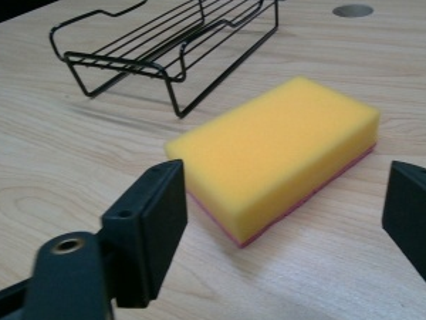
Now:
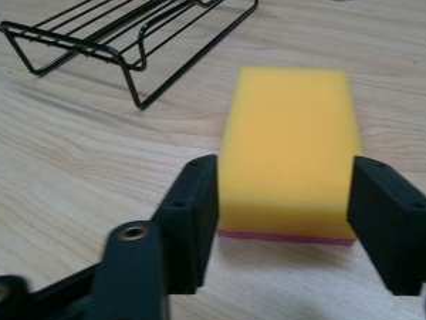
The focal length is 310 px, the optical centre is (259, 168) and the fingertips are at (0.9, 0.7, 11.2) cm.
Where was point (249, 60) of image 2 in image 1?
[273, 72]
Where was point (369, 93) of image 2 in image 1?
[388, 92]
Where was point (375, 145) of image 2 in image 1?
[396, 135]
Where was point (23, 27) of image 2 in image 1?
[82, 55]
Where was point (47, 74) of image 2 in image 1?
[98, 96]
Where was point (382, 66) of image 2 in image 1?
[398, 68]
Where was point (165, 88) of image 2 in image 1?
[200, 100]
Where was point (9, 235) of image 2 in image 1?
[75, 222]
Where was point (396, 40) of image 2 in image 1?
[410, 46]
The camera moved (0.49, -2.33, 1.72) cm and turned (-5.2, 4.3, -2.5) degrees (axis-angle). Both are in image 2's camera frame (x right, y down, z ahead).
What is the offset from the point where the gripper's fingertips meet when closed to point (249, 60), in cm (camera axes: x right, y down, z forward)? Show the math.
In image 1: (273, 72)
Lens distortion: small
Corrected for the turn = (273, 72) rotated by (5.2, -4.3, 2.5) degrees = (255, 41)
Parallax in y = 41 - 60 = -19 px
Pixels from centre = 41 - 168 = -127 px
Depth = (focal length × move down - pixels from centre × move ahead) / parallax = (310 × (-2.33) - (-127) × 1.72) / (-19) = (-722.3 - (-218.44)) / (-19) = -503.86 / (-19) = 26.5 cm
Right of the camera = (x - centre x) × depth / focal length = (249 - 259) × 26.5 / 310 = -0.9 cm
Down from the camera = (y - centre y) × depth / focal length = (60 - 168) × 26.5 / 310 = -9.2 cm
From the fingertips = (right, down, depth) - fingertips = (-0.9, -9.2, 26.5) - (0.9, 0.7, 11.2) = (-1.8, -9.9, 15.3) cm
Would closing now pinch that exact spot? no
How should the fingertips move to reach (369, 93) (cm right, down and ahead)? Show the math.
In image 1: (388, 92)
Lens distortion: small
Corrected for the turn = (388, 92) rotated by (5.2, -4.3, 2.5) degrees = (368, 69)
Parallax in y = 69 - 93 = -24 px
Pixels from centre = 69 - 168 = -99 px
Depth = (focal length × move down - pixels from centre × move ahead) / parallax = (310 × (-2.33) - (-99) × 1.72) / (-24) = (-722.3 - (-170.28)) / (-24) = -552.02 / (-24) = 23.0 cm
Right of the camera ≈ 8.3 cm
Down from the camera ≈ -5.7 cm
From the fingertips = (right, down, depth) - fingertips = (8.3, -5.7, 23.0) - (0.9, 0.7, 11.2) = (7.4, -6.4, 11.8) cm
Would closing now pinch that exact spot? no
